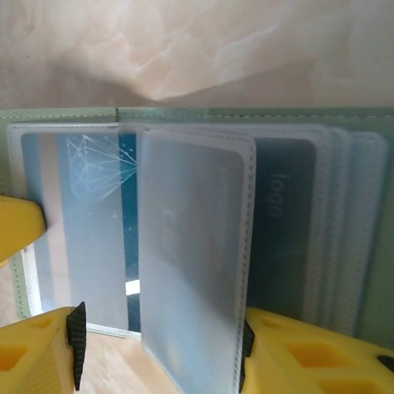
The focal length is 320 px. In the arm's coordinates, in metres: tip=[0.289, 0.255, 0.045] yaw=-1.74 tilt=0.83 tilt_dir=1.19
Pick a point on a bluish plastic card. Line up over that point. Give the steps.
Bluish plastic card: pixel (129, 222)
Where the gripper would land: (187, 304)
Gap right in the picture ≈ -0.033 m
Gap up in the picture ≈ 0.017 m
Picture right, in the arm's axes = (cos(yaw), sin(yaw)) = (cos(-1.74), sin(-1.74)) = (-0.168, -0.986)
Picture up, in the arm's axes = (-sin(yaw), cos(yaw)) = (0.986, -0.168)
Move = gap right × picture right + gap up × picture up = -0.033 × (-0.168, -0.986) + 0.017 × (0.986, -0.168) = (0.022, 0.030) m
Target = tip + move = (0.289, 0.255) + (0.022, 0.030) = (0.311, 0.285) m
Distance to move = √(0.022² + 0.030²) = 0.037 m
Lined up before the move (within 0.02 m)? 0.037 ≥ 0.02, so no
